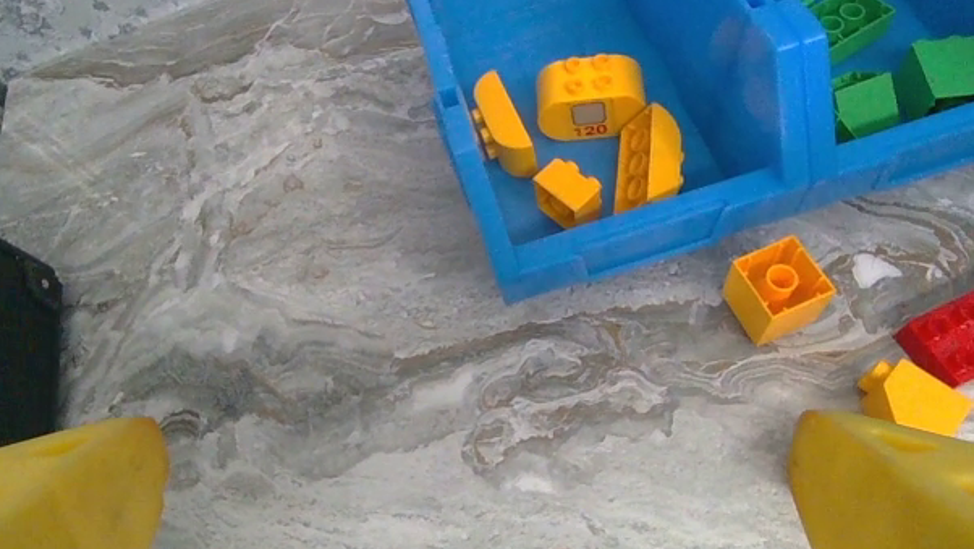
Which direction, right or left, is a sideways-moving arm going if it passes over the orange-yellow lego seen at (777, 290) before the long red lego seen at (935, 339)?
Right.

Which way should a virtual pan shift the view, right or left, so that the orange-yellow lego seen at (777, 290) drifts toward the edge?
Left.

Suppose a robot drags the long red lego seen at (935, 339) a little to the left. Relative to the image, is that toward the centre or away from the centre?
Toward the centre.

